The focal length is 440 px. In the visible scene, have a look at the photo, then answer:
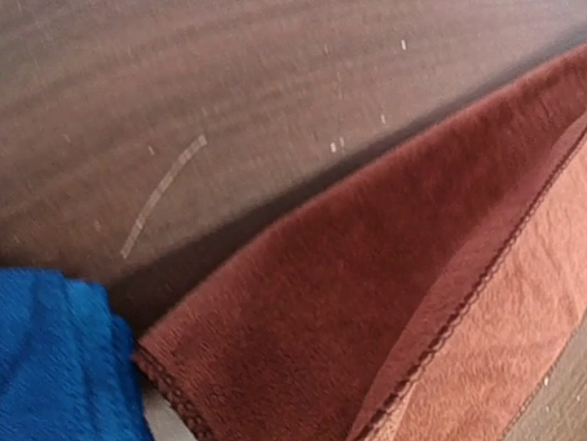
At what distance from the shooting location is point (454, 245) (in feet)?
0.64

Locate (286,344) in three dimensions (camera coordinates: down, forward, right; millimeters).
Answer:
(45, 153, -3)

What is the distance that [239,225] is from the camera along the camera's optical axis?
16.8 centimetres

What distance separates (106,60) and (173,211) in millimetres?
68

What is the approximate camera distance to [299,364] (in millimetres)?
151

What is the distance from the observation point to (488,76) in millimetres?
249

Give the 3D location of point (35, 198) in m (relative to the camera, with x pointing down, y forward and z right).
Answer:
(-0.009, 0.139, -0.093)

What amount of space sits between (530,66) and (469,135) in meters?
0.11

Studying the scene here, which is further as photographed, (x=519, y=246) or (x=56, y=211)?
(x=519, y=246)

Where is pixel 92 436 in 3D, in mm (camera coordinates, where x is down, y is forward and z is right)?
(54, 94, -53)

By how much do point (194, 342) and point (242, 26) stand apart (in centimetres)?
13.6

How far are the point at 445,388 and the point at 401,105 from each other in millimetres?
143

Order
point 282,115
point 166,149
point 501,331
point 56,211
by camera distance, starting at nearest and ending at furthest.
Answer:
point 56,211 → point 166,149 → point 282,115 → point 501,331

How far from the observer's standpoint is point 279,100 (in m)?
0.18

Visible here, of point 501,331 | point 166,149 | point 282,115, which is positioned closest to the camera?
point 166,149

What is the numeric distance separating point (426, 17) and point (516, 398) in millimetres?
232

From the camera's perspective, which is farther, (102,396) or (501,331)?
(501,331)

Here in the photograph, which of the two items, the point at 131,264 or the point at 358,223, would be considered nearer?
the point at 131,264

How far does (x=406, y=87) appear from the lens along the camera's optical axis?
0.709ft

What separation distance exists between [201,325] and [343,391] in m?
0.06

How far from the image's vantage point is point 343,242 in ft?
0.59

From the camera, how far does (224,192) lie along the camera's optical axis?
0.17 m

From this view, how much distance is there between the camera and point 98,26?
6.21 inches
